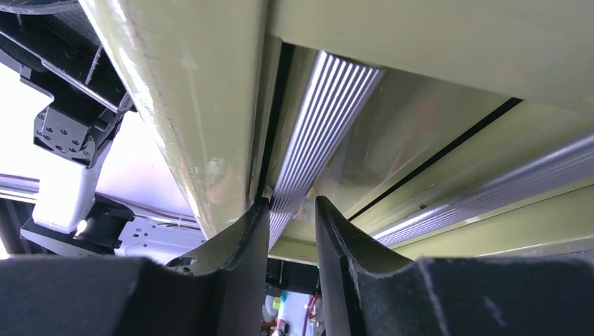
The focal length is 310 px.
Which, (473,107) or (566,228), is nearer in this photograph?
(473,107)

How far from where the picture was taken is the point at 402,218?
0.487 feet

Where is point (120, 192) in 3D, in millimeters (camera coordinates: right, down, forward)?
(-454, 63, 791)

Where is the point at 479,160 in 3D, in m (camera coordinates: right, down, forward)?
(0.056, -0.002, 0.095)

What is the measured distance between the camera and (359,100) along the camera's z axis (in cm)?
6.5

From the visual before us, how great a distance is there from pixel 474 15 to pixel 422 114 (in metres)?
0.049

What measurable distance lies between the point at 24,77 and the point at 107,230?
275 mm

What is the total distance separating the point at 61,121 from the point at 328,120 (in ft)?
1.055

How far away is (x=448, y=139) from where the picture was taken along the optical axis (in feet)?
0.325

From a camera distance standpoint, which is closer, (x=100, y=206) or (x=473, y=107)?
(x=473, y=107)

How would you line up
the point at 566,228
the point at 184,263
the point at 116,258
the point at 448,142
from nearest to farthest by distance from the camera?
the point at 116,258
the point at 184,263
the point at 448,142
the point at 566,228

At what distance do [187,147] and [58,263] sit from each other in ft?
0.165

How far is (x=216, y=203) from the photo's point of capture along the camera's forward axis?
0.125 m

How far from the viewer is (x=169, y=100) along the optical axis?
0.063 m

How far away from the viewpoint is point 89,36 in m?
0.167

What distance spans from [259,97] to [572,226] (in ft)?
0.497

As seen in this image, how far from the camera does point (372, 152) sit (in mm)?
114

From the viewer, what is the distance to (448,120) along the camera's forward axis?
0.292 ft

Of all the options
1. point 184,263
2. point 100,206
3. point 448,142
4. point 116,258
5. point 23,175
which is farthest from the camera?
point 23,175

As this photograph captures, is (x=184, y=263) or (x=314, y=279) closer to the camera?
(x=184, y=263)

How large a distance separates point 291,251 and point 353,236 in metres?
0.175

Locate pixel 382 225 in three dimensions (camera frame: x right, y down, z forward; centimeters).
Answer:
(4.7, 3.1, 16.9)

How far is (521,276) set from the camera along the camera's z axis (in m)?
0.033
